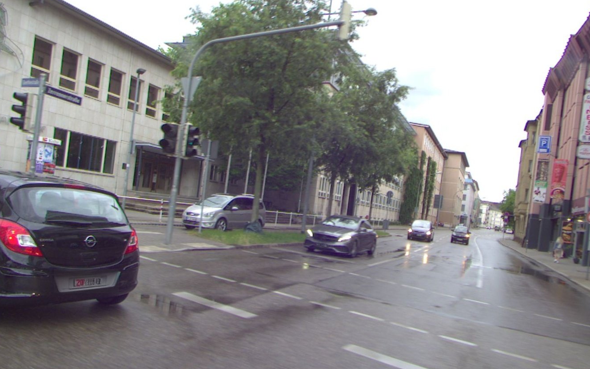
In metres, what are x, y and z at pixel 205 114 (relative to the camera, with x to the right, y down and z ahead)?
(-3.03, -2.26, 15.13)

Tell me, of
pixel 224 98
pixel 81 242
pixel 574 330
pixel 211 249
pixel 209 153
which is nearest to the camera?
pixel 81 242

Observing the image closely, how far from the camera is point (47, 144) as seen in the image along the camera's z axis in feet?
70.2

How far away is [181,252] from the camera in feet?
35.6

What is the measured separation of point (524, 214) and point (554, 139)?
41.9 feet

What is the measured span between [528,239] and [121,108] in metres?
41.0

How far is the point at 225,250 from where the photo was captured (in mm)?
12408

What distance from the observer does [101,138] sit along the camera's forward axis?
27103 mm

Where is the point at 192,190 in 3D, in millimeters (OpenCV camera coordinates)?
(-8182, 499, 35181)

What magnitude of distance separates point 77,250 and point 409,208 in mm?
77125

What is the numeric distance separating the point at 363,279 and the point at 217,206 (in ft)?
37.7

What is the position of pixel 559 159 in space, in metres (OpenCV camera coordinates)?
(24.44, -2.17, 39.94)

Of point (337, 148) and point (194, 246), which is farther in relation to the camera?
point (337, 148)

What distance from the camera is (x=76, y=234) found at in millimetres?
4265

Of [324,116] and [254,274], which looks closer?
[254,274]

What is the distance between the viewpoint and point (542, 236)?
3987cm

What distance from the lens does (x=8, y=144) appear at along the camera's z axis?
22188 mm

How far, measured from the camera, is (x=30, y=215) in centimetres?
407

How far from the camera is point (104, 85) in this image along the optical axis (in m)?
27.1

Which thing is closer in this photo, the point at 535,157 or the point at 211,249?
the point at 211,249

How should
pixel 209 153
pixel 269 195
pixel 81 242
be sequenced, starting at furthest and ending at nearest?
1. pixel 269 195
2. pixel 209 153
3. pixel 81 242

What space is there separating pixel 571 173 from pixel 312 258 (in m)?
28.6

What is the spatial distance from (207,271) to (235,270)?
752 millimetres
